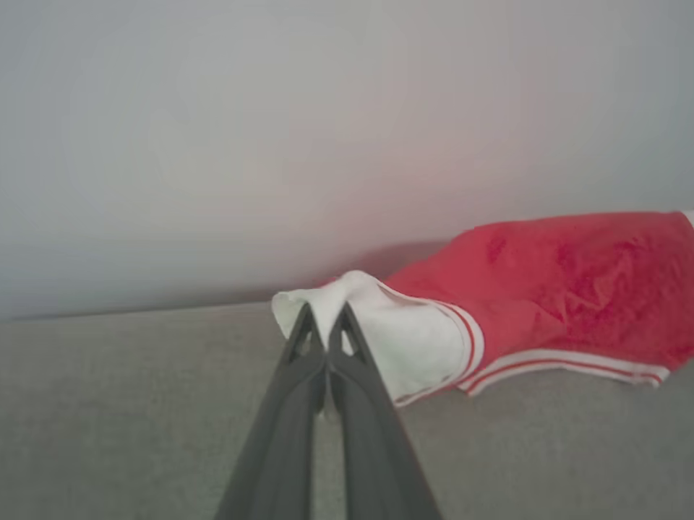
**What's the distance to the pale wall seen at (162,144) from the camera position? (in millimetres)**
262 millimeters

**From where this photo was taken, how far away is the spot at (447,496)? (in millimetres)**
211 millimeters

**Which one is more distant from the lens: the spot at (207,85) or the spot at (387,209)?**
The spot at (387,209)

